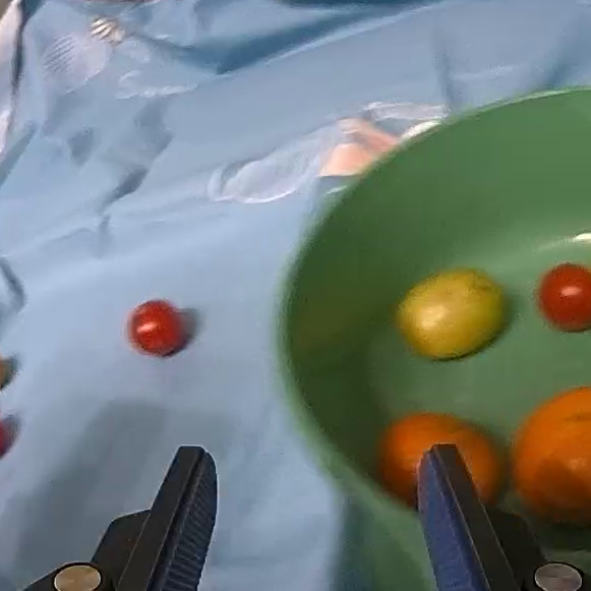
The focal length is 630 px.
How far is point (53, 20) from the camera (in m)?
0.608
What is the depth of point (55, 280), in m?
0.425
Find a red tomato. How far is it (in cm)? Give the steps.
Location: (571, 293)
Edges: (571, 263), (571, 331)
Span in pixels = 331 - 263 = 68 px
True span ≈ 2.7 cm
Depth = focal length · true span / span in pixels = 630 · 2.7 / 68 = 25.0 cm
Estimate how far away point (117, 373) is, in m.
0.339
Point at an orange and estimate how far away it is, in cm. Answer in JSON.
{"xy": [582, 454], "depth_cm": 17.2}
